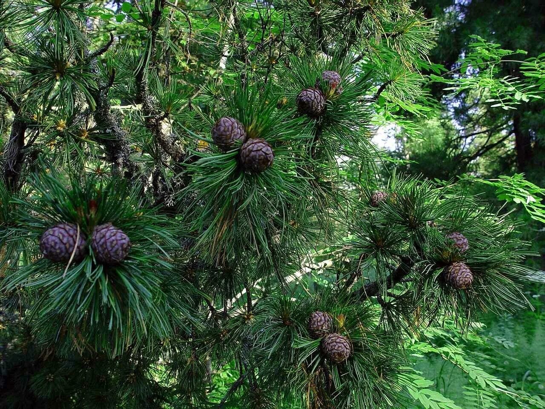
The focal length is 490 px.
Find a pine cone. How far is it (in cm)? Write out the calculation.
Pixel: (62, 243)
Edges: (40, 243), (86, 243)
Apparent size = 86 - 40 = 46 px
Actual size: about 5.8 cm
Depth = focal length * actual size / apparent size = 490 * 5.8 / 46 = 61.8 cm
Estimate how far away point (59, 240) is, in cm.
61.6
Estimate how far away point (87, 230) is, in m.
0.640
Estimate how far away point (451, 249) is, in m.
0.830
